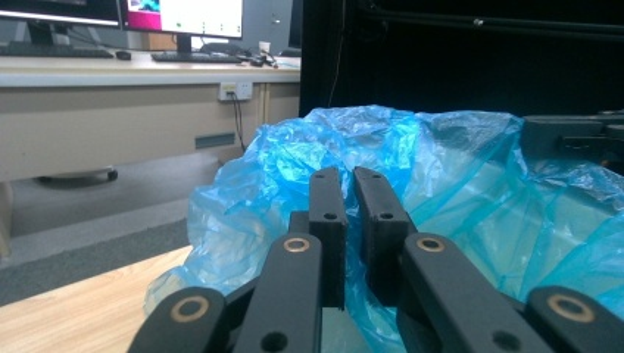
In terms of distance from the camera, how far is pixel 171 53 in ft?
5.348

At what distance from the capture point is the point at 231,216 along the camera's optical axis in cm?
16.1

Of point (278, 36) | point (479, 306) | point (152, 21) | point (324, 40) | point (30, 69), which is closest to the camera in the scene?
point (479, 306)

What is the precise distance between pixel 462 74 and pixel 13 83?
61.82 inches

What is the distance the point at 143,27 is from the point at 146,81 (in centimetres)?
43.2

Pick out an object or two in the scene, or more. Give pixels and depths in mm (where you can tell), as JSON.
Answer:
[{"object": "film", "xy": [456, 169]}, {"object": "desk", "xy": [111, 66], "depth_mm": 1264}]

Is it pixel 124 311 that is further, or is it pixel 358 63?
pixel 358 63

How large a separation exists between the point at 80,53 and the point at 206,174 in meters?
0.932

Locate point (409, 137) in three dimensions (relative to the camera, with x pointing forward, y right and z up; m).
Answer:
(0.200, 0.061, 0.025)

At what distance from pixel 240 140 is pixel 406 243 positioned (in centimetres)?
169.2

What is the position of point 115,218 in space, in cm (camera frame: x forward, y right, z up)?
(155.0, -96.3, -20.4)

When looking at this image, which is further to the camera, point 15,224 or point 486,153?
point 15,224

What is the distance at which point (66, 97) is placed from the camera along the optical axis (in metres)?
1.176

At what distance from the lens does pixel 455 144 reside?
0.696 feet

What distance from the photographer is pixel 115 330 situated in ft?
1.329

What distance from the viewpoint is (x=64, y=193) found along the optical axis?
167.5 centimetres

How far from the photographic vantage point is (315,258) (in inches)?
2.72

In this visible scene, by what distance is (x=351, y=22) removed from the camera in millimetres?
1415
